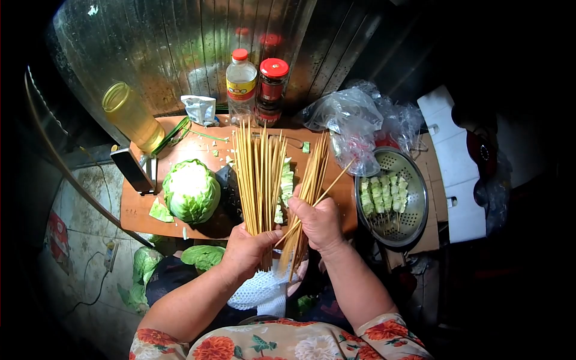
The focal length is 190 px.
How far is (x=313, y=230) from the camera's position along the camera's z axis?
0.265 meters

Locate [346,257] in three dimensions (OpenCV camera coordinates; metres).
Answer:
(0.090, 0.134, 0.263)

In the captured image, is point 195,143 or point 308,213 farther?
point 195,143

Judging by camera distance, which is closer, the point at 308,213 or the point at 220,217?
the point at 308,213

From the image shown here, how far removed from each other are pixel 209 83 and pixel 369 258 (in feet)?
3.111

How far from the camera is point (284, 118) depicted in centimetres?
58.8

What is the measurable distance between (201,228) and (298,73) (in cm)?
51.1

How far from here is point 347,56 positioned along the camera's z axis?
1.306ft

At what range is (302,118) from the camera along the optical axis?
587 mm

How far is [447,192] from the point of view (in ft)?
1.586

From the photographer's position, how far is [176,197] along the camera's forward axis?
0.340 meters

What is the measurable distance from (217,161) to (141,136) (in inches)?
10.36

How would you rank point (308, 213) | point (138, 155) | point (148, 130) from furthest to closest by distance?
point (138, 155) → point (148, 130) → point (308, 213)

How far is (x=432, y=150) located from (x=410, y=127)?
154 millimetres

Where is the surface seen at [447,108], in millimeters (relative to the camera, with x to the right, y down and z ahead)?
(589, -243, 471)

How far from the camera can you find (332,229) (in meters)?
0.264

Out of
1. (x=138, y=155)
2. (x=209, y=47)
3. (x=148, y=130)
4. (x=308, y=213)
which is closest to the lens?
(x=308, y=213)

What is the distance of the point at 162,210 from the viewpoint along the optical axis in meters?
0.442

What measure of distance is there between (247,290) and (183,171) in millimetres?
384

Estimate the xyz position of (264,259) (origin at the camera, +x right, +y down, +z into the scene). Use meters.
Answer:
(-0.044, 0.147, 0.287)

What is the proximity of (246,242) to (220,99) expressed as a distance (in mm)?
471

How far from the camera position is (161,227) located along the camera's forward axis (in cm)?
42.8
